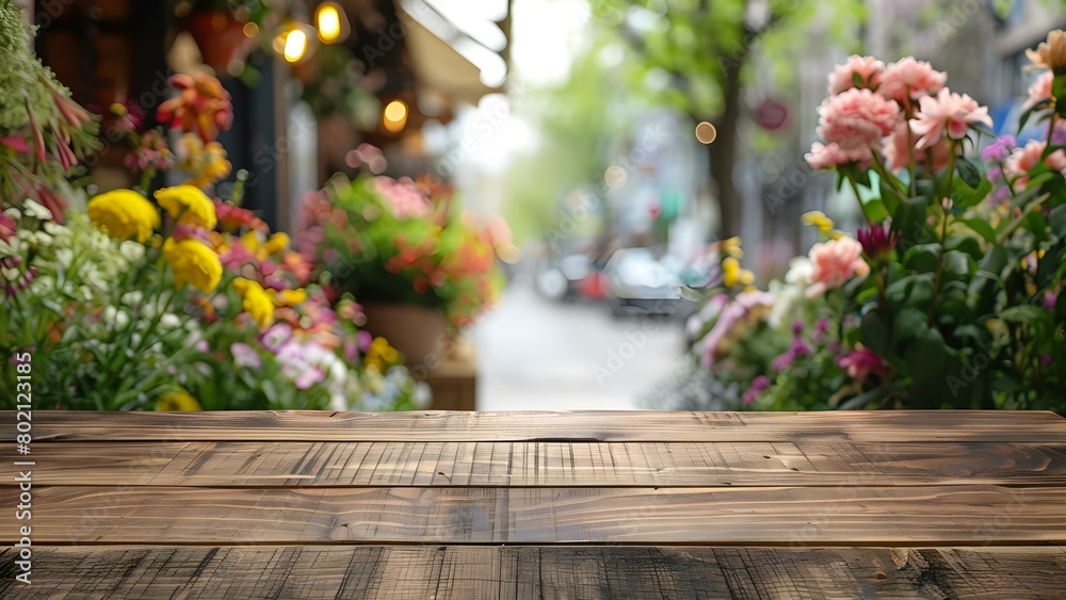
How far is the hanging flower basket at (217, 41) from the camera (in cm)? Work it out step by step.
Edge pixels: (187, 17), (241, 56)
Real span ≈ 30.5 cm
Apparent span = √((241 - 187)² + (56 - 17)²) = 67 px
Focal length ≈ 960 px
Depth = focal length · real span / apparent span = 960 · 30.5 / 67 = 437.0 cm
